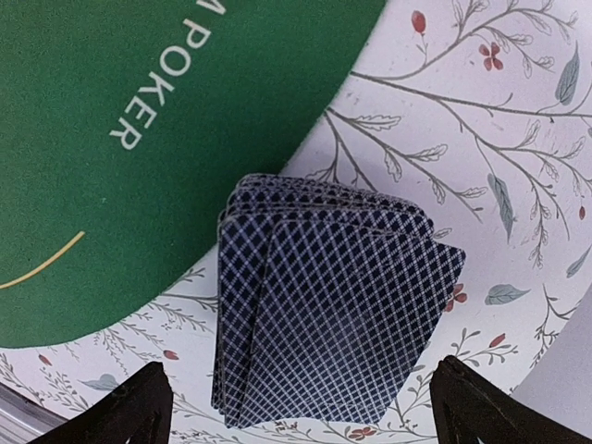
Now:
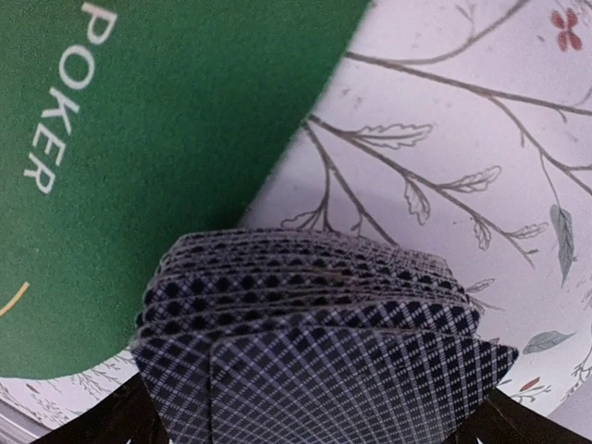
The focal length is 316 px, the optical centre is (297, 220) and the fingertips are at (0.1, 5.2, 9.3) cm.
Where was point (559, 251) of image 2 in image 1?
[500, 210]
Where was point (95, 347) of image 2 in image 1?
[137, 292]
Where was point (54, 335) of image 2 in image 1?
[95, 285]
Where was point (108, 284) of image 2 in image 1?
[168, 224]
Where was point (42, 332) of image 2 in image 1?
[82, 284]
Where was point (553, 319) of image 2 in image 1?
[506, 272]
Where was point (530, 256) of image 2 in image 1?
[477, 212]
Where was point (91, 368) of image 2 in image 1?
[121, 320]
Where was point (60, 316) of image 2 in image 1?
[109, 263]
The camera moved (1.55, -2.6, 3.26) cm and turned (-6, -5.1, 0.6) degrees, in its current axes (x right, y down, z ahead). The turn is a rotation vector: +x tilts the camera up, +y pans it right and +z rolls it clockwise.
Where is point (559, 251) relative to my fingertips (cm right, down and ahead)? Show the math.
Same point in image 1: (500, 210)
Lens distortion: too large to triangulate
Estimated depth ≈ 7.4 cm
Right of the camera ≈ 8.0 cm
Down from the camera ≈ 1.0 cm
From the fingertips = (right, down, depth) - fingertips = (8.0, 1.0, 7.4) - (0.1, 5.2, 9.3) = (7.9, -4.2, -1.9) cm
Is that point where the fingertips would close? no
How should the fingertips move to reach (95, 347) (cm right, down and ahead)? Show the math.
Same point in image 1: (137, 292)
Lens distortion: too large to triangulate
Estimated depth ≈ 8.5 cm
Right of the camera ≈ -6.8 cm
Down from the camera ≈ 4.3 cm
From the fingertips = (right, down, depth) - fingertips = (-6.8, 4.3, 8.5) - (0.1, 5.2, 9.3) = (-6.9, -0.9, -0.8) cm
Is that point where the fingertips would close? no
